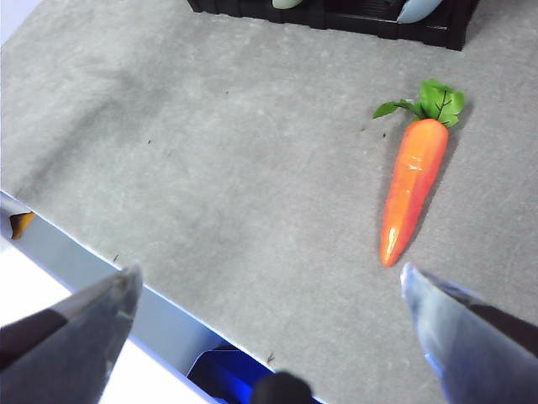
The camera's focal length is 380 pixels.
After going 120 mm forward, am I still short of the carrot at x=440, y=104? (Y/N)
Y
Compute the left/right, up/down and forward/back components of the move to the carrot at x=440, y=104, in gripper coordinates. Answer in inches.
Move 6.1 in right, 1.1 in up and 10.0 in forward.
